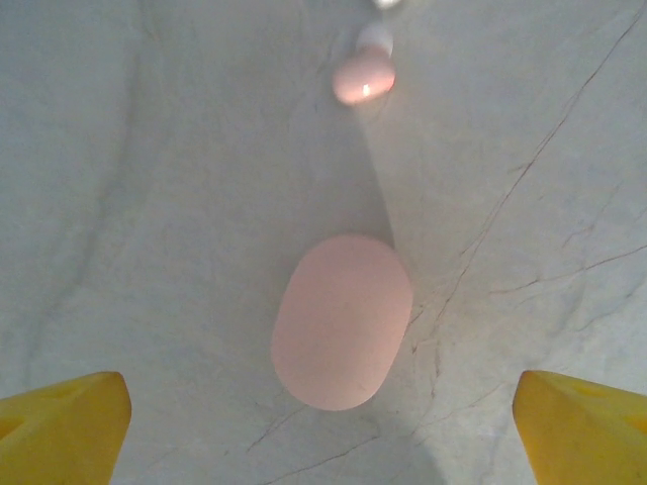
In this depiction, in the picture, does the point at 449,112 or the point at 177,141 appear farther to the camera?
the point at 177,141

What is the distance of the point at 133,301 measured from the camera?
0.555 ft

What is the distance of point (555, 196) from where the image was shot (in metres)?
0.133

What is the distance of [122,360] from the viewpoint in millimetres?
173

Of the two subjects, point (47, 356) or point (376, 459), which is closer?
point (376, 459)

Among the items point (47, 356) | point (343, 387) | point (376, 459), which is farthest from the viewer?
point (47, 356)

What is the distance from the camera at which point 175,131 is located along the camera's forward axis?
158 mm

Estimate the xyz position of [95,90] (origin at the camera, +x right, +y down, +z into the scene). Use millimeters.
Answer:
(-92, -64, 163)

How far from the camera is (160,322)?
6.60 inches

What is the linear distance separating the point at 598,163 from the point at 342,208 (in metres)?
0.087

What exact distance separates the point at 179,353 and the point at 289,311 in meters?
0.064

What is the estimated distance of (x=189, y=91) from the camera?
0.155m

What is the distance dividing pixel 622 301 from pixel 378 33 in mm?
123

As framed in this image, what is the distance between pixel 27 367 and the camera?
18.4 cm

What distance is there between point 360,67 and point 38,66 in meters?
0.139

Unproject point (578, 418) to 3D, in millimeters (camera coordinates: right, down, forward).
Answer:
(43, 29, 64)

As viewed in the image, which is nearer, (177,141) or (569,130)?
(569,130)

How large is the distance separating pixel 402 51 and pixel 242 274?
0.102 meters

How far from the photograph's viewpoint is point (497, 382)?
14.3 centimetres

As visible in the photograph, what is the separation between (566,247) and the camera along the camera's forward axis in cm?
13.4

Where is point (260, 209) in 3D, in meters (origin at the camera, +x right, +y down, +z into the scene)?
(-0.022, -0.013, 0.154)

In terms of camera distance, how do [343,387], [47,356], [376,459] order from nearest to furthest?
[343,387] < [376,459] < [47,356]

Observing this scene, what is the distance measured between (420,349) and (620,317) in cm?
6.7
